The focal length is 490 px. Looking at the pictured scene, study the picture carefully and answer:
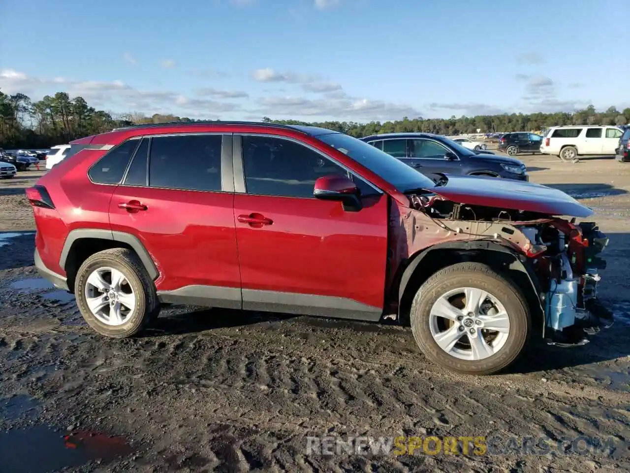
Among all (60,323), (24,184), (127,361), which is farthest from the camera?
(24,184)

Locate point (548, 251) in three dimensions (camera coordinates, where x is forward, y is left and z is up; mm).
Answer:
(3936, -1857, -120)

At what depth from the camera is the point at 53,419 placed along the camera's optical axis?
3.30 m

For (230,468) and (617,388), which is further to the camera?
(617,388)

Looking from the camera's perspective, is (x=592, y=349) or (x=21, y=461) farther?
(x=592, y=349)

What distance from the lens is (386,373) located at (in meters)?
3.84

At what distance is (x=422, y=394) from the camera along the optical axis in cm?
351

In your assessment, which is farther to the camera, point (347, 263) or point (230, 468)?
point (347, 263)

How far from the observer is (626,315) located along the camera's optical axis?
15.9ft

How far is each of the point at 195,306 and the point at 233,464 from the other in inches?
113

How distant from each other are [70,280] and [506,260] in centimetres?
398

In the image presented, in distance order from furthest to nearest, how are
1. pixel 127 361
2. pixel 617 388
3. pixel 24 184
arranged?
pixel 24 184 > pixel 127 361 > pixel 617 388

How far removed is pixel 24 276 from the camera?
672 cm

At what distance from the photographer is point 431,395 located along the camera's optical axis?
11.5 feet

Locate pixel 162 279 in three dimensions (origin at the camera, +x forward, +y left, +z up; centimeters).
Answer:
(445, 137, -38)

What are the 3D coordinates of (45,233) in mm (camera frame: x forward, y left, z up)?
(4785, 2611, 31)

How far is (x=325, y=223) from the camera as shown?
3896 millimetres

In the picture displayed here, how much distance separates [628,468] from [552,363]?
1301 millimetres

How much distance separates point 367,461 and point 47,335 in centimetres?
346

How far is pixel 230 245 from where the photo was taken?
415 centimetres

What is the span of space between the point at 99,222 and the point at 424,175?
3.21 m

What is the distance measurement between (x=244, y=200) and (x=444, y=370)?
6.91 ft

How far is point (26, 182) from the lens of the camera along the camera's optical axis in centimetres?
2581
